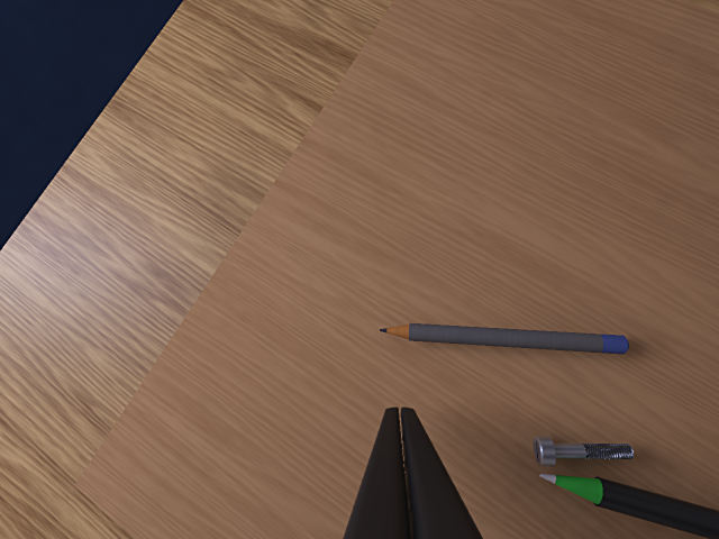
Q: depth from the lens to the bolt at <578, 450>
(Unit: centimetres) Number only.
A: 16.2
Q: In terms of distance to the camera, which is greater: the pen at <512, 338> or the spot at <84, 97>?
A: spot at <84, 97>
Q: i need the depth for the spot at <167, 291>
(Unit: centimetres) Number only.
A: 20.4
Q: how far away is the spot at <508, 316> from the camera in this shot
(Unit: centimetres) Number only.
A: 18.2
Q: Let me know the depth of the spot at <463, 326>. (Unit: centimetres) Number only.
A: 17.9
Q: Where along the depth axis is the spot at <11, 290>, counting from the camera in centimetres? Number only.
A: 21.5
